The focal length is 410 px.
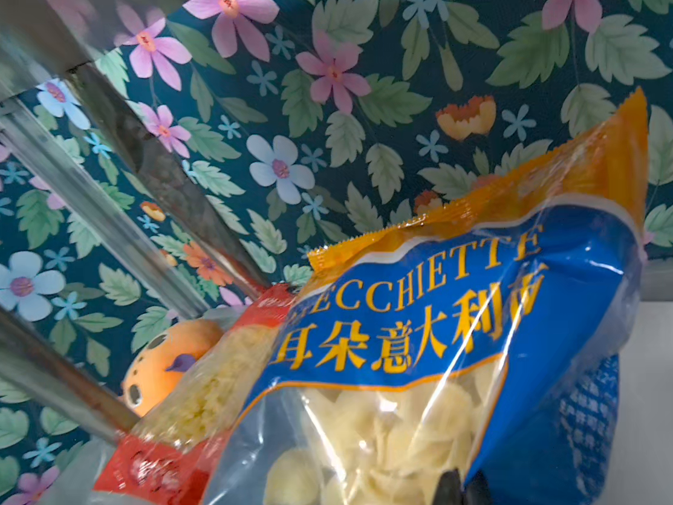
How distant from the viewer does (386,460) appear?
11.7 cm

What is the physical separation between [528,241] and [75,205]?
0.770 metres

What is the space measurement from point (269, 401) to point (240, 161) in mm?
463

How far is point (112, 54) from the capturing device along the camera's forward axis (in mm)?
552

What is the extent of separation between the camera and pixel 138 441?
362mm

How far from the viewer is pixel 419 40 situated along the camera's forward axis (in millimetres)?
364

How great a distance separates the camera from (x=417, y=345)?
0.122m

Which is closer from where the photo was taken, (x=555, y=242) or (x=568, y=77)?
(x=555, y=242)

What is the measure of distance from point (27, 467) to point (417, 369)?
2.430 ft

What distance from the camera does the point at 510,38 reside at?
321 mm

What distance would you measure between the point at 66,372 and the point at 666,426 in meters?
0.412

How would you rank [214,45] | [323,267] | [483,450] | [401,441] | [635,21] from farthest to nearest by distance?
[214,45] → [635,21] → [323,267] → [401,441] → [483,450]

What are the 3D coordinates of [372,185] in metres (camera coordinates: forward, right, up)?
(0.489, 0.048, 0.074)

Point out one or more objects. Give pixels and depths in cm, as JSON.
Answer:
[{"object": "blue-and-yellow bag", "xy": [448, 348], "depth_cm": 11.3}]

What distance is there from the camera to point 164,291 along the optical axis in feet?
2.694

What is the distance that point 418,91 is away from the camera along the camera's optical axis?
0.393 metres

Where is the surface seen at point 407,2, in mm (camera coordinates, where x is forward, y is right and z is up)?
(351, 63, 204)
